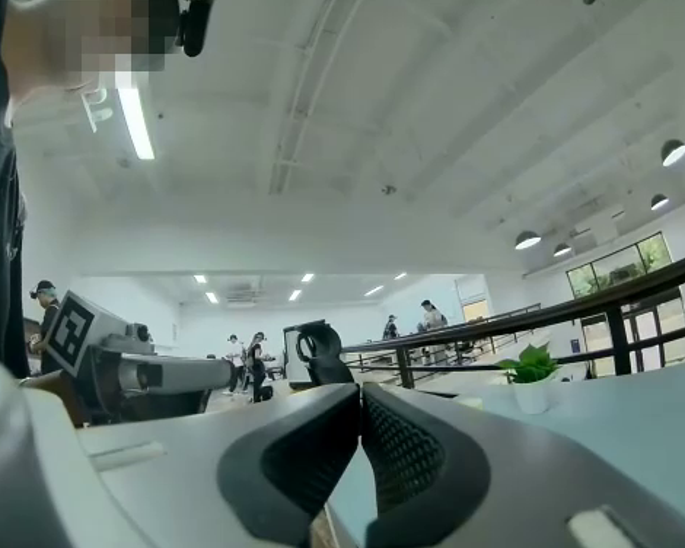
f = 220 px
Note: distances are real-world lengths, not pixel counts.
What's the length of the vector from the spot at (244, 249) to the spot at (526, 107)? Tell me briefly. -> 4.66 m or so.
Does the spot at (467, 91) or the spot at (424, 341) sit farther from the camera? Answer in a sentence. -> My answer is the spot at (467, 91).
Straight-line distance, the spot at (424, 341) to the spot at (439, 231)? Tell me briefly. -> Around 3.85 m, point to point.
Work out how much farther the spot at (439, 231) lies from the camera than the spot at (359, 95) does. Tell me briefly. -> Just about 2.38 m.
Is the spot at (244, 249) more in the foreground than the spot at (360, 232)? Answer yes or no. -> Yes.
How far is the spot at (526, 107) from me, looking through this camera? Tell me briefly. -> Looks like 2.16 m.
